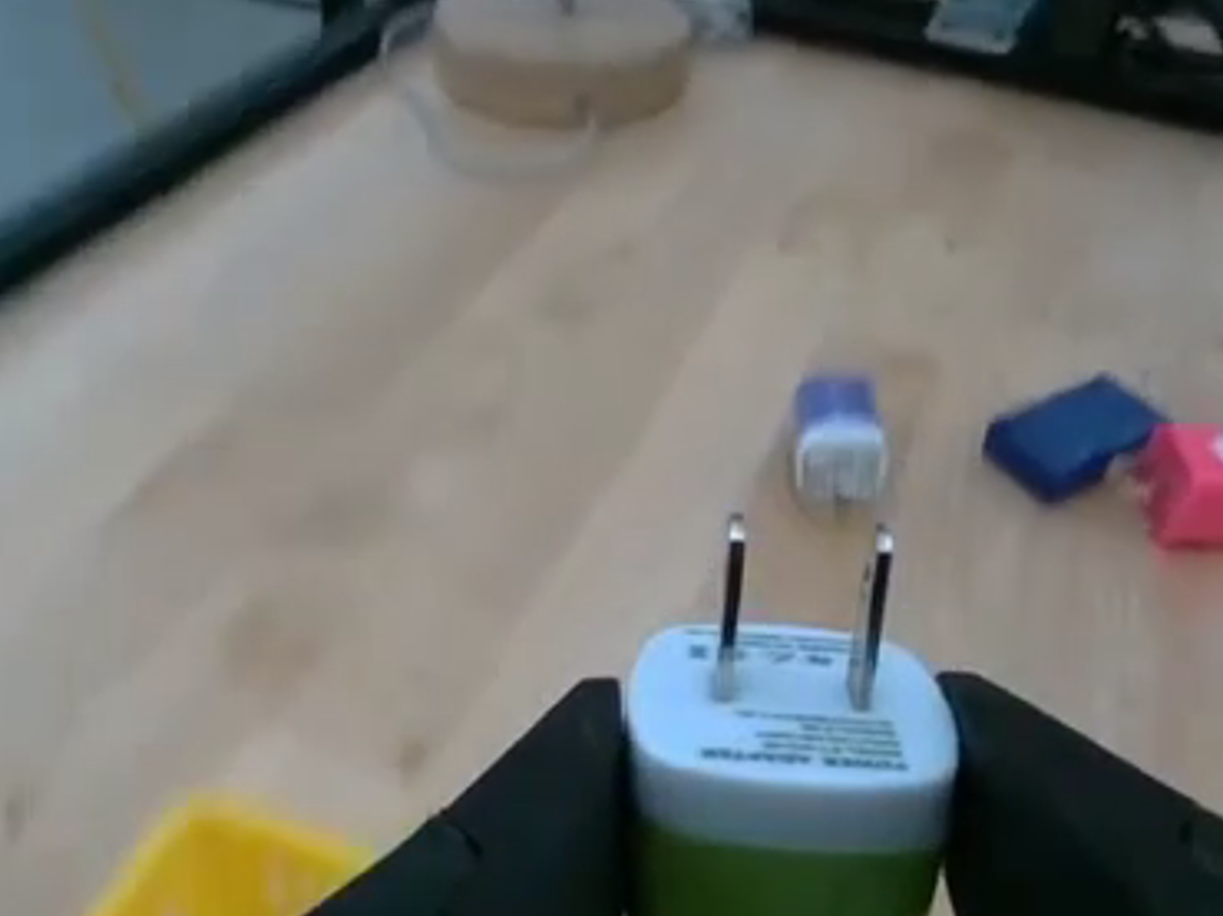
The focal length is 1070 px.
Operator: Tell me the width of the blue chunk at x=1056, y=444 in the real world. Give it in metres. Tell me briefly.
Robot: To grasp the blue chunk at x=1056, y=444, the gripper must open about 0.035 metres.
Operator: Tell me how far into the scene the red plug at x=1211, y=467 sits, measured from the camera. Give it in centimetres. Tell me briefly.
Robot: Along the camera's viewing axis, the red plug at x=1211, y=467 is 34.4 centimetres out.
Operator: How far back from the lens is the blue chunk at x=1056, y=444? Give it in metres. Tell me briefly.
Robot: From the viewpoint of this photo, the blue chunk at x=1056, y=444 is 0.371 metres away.
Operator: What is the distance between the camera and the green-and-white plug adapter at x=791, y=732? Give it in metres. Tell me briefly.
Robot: The z-distance from the camera to the green-and-white plug adapter at x=791, y=732 is 0.092 metres.
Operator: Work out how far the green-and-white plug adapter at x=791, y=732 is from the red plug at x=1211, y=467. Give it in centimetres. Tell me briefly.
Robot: Straight-line distance, the green-and-white plug adapter at x=791, y=732 to the red plug at x=1211, y=467: 30.2 centimetres.
